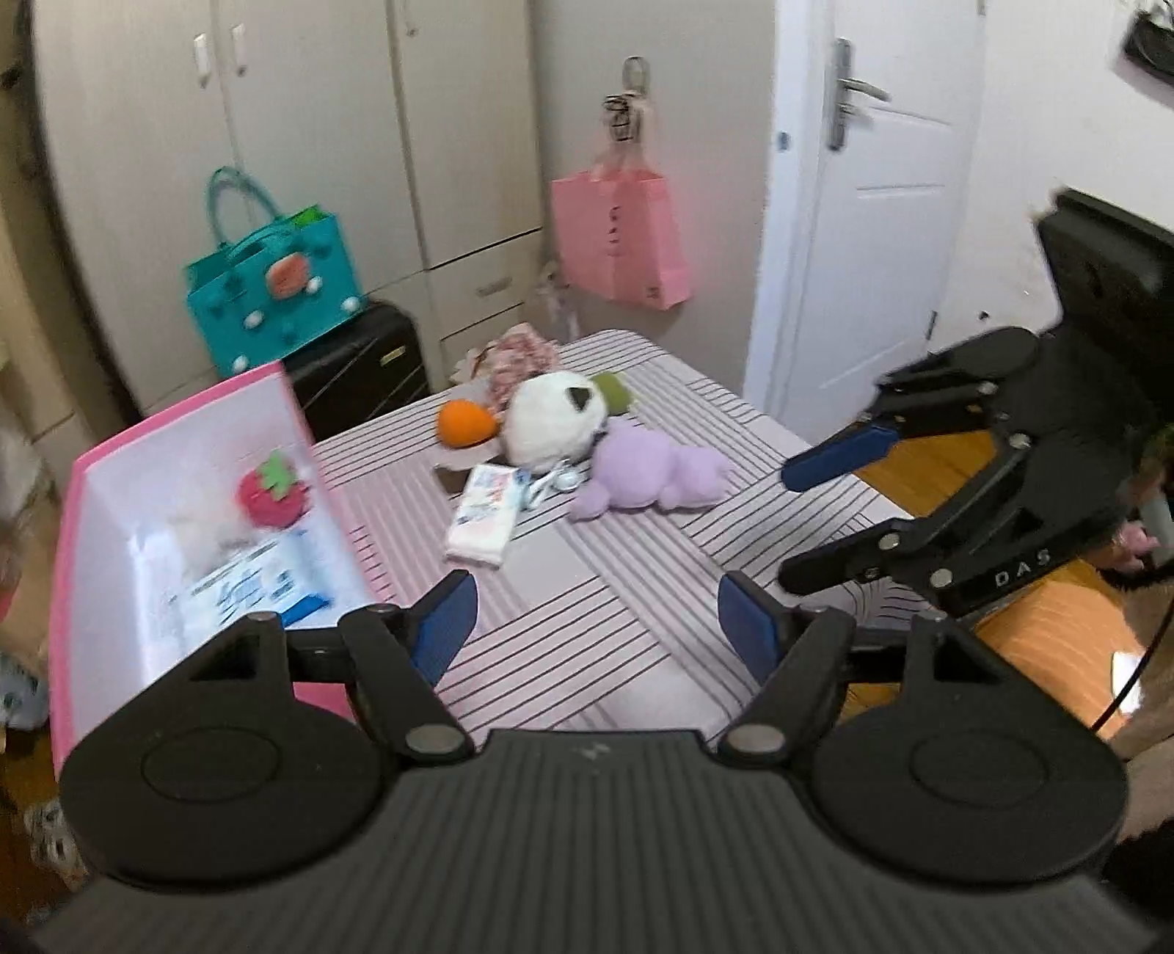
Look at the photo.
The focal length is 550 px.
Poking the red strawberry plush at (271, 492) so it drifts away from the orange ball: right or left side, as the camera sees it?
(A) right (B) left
A
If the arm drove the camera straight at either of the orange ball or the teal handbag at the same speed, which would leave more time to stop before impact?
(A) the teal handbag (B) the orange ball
A
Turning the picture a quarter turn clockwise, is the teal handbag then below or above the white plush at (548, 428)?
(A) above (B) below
A
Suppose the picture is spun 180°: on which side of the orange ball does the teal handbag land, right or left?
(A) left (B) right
B
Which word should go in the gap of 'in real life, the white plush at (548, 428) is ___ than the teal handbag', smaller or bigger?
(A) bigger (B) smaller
B
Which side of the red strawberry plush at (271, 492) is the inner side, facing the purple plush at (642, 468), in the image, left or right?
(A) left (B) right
B
